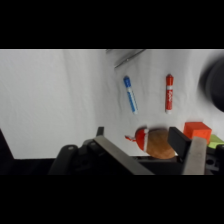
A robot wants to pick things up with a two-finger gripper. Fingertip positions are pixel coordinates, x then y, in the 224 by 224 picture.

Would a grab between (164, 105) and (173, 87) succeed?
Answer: No

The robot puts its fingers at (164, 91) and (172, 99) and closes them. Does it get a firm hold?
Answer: No

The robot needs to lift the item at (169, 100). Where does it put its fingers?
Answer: [[162, 96], [174, 94]]

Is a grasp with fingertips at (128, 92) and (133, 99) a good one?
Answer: No

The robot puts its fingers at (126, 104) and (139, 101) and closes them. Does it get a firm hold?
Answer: Yes

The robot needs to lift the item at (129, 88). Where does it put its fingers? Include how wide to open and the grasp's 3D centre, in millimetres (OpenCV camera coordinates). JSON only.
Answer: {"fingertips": [[125, 98], [137, 94]], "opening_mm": 41, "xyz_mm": [61, -56, 392]}

